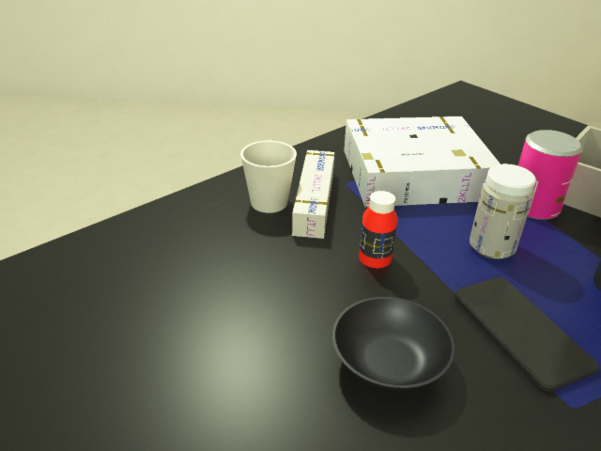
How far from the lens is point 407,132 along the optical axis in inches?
35.18

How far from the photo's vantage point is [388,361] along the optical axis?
1.916 feet

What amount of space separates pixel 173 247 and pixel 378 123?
39.9 centimetres

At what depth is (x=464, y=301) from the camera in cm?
65.4

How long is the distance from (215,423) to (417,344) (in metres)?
0.23

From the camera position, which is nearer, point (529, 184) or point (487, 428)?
point (487, 428)

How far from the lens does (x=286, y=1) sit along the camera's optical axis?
2828 millimetres

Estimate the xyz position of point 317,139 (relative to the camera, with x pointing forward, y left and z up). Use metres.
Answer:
(0.998, -0.031, 0.153)

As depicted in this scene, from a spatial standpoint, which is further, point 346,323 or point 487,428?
point 346,323

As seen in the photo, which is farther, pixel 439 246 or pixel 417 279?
pixel 439 246

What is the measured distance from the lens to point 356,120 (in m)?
0.93

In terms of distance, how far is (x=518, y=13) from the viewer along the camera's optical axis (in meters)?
2.79

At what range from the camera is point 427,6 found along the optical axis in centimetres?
279.6

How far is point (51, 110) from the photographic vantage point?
3.07m

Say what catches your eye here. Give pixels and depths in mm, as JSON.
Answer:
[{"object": "box", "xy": [314, 194], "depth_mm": 777}, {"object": "cup", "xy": [269, 179], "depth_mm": 766}]

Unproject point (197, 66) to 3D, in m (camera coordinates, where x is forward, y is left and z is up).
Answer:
(3.056, 0.560, 0.867)

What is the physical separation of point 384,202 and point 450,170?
0.18 meters

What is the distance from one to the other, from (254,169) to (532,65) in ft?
8.64
